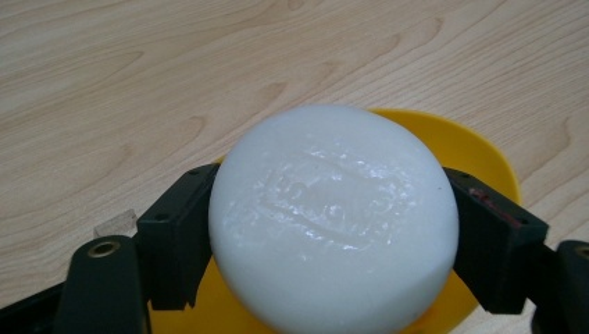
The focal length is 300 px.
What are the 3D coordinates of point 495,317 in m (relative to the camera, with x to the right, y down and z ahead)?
(0.083, 0.063, 0.125)

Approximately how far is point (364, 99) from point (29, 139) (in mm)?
188

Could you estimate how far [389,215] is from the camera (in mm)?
69

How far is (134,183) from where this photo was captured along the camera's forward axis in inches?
6.10

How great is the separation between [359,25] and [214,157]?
0.128m

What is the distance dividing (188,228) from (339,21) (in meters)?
0.178

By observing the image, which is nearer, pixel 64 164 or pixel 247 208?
pixel 247 208

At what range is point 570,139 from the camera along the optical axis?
0.166 metres

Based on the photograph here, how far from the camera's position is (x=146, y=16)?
0.199 m

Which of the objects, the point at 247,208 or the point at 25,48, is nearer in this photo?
the point at 247,208

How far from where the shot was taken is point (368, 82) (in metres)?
0.180

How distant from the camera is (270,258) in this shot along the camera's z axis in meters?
0.067

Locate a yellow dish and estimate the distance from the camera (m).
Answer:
(479, 152), 0.104 m

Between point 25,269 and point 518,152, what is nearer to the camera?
point 25,269

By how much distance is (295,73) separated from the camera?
0.182m

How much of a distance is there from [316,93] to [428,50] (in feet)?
0.261

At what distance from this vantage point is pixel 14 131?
166mm

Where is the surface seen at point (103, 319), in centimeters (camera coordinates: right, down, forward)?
(-3.1, 2.4, 4.8)
